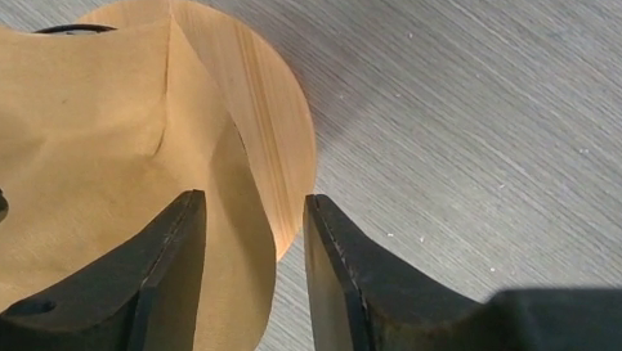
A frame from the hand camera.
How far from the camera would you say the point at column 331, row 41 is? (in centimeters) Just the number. 32.7
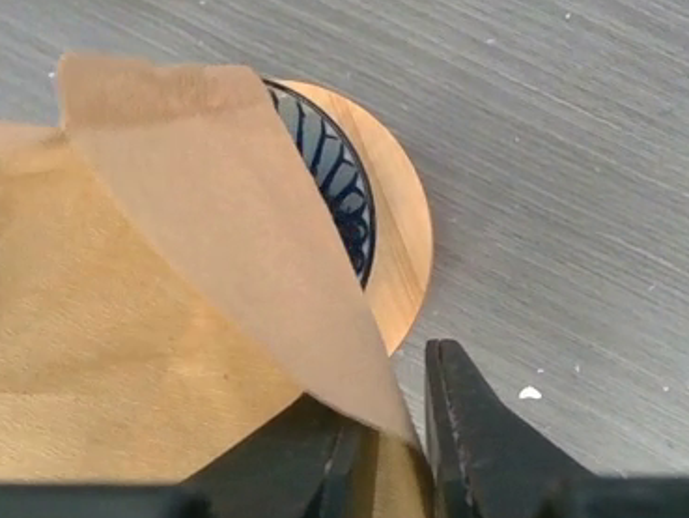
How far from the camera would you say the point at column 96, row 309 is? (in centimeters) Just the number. 14.6
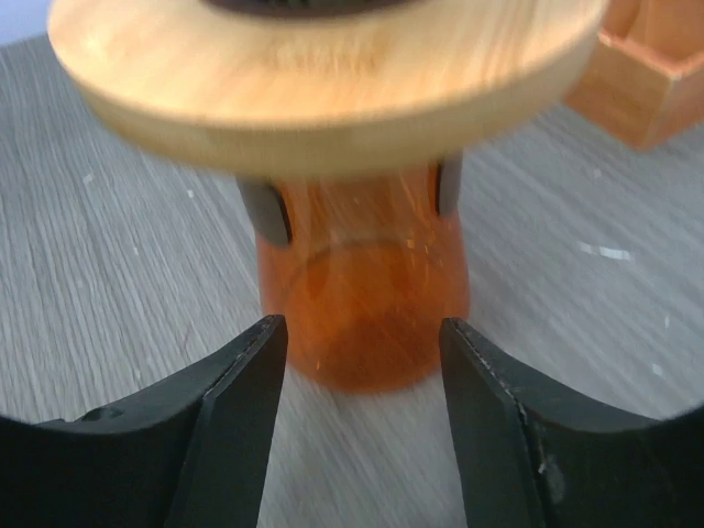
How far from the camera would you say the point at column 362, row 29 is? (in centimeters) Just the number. 8.3
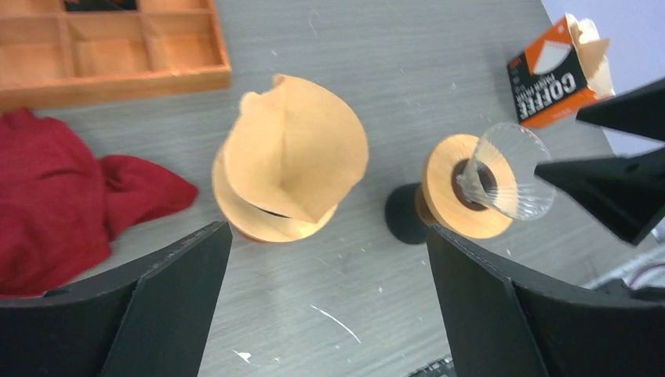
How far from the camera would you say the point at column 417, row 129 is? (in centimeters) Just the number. 55.2
